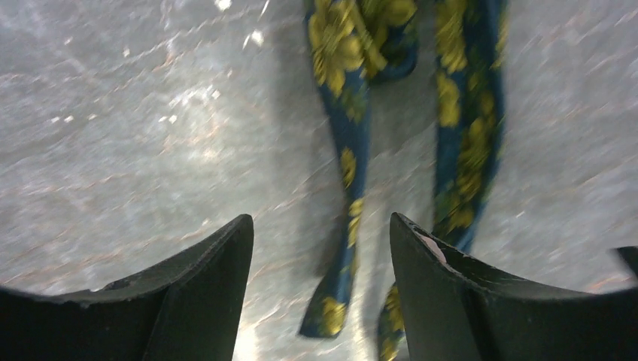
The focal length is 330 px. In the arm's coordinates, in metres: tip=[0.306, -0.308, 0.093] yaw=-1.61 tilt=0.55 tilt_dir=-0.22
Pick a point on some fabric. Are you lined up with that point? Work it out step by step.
Fabric: pixel (470, 37)
Going straight down, the gripper lands at: (307, 169)
Gap right in the picture ≈ 0.099 m
Gap up in the picture ≈ 0.084 m
Picture right, in the arm's axes = (cos(yaw), sin(yaw)) = (cos(-1.61), sin(-1.61)) = (-0.039, -0.999)
Picture up, in the arm's axes = (-sin(yaw), cos(yaw)) = (0.999, -0.039)
Move = gap right × picture right + gap up × picture up = 0.099 × (-0.039, -0.999) + 0.084 × (0.999, -0.039) = (0.080, -0.102) m
Target = tip + move = (0.306, -0.308) + (0.080, -0.102) = (0.386, -0.410) m
Distance to move = √(0.080² + (-0.102)²) = 0.130 m
Lined up (within 0.02 m)? 0.130 ≥ 0.02, so no
